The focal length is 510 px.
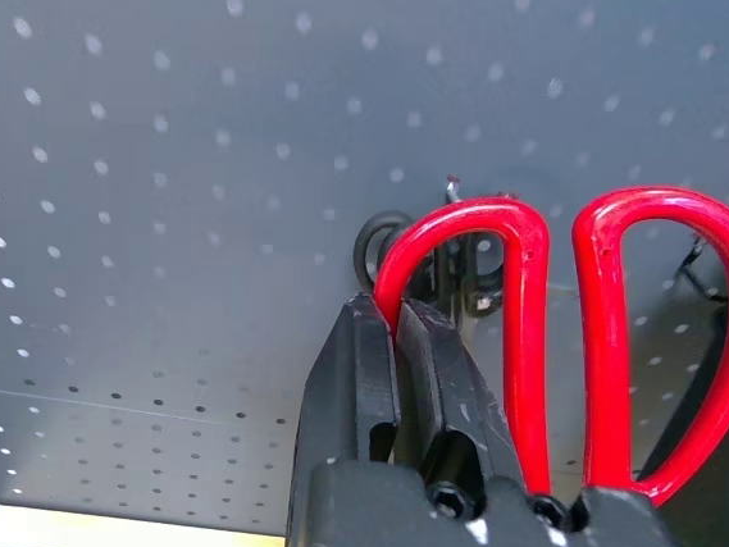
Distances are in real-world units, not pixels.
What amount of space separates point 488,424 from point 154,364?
230 millimetres

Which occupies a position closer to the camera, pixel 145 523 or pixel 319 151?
pixel 319 151

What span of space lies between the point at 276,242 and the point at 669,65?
0.559 feet

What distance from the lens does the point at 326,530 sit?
0.175 ft

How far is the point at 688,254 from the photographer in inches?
9.50

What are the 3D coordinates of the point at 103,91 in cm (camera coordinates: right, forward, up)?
(-9.7, 18.6, 6.7)

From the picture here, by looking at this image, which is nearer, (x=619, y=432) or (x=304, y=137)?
(x=619, y=432)

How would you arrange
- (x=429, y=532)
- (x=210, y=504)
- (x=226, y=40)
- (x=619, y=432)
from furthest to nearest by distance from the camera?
(x=210, y=504) → (x=226, y=40) → (x=619, y=432) → (x=429, y=532)

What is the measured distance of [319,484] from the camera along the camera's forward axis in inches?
2.33

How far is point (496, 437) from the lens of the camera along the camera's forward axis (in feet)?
0.251

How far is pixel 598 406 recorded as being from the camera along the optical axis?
110 millimetres

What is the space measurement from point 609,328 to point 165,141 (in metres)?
0.171

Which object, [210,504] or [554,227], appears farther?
[210,504]

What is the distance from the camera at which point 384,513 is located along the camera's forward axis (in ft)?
0.185

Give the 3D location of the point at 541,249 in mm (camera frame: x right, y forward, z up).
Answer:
(39, 114, 5)

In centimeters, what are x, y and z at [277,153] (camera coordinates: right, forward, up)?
(-3.5, 20.3, 4.8)

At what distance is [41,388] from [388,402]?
0.878 feet

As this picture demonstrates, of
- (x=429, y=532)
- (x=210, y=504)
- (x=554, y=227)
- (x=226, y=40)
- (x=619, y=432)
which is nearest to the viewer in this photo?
(x=429, y=532)

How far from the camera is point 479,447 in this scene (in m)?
0.074

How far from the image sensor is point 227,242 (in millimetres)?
226

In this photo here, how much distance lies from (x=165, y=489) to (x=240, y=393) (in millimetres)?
113

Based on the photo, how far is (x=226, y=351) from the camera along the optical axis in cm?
26.3
